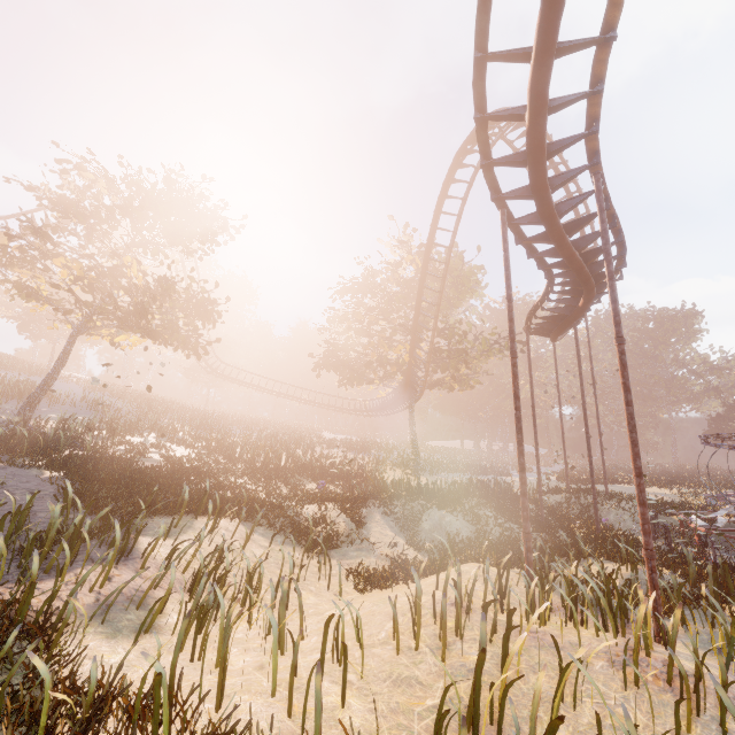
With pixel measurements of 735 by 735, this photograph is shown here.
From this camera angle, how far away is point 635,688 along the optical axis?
16.0 ft

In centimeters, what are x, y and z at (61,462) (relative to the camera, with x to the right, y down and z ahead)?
(-1101, 341, 1322)

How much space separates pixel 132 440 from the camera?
72.4 feet

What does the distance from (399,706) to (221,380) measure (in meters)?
53.4

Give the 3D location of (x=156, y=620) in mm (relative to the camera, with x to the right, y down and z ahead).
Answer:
(-3508, 4215, 6117)

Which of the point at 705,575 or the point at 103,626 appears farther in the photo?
the point at 705,575

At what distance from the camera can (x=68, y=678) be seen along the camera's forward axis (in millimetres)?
4164

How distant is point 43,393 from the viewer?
18.4 m

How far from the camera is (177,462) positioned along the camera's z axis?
18.2 metres

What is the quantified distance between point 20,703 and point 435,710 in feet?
14.1

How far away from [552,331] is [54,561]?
1789 cm

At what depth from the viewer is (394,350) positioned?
25.9 meters

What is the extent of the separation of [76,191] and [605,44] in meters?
21.9

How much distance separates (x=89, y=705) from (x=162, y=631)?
2.37 meters

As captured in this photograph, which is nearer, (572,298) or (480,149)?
(480,149)

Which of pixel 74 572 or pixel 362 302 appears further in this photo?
pixel 362 302

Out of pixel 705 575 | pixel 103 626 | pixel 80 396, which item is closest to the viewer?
pixel 103 626

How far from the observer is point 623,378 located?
7332 millimetres

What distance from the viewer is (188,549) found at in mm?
8188

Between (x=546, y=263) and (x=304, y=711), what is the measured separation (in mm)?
12464

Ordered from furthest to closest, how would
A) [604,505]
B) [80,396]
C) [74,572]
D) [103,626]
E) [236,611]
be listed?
[80,396] → [604,505] → [236,611] → [74,572] → [103,626]

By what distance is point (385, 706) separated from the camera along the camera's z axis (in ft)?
13.8

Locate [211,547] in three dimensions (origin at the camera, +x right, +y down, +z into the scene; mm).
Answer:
(-4069, 4700, 9609)
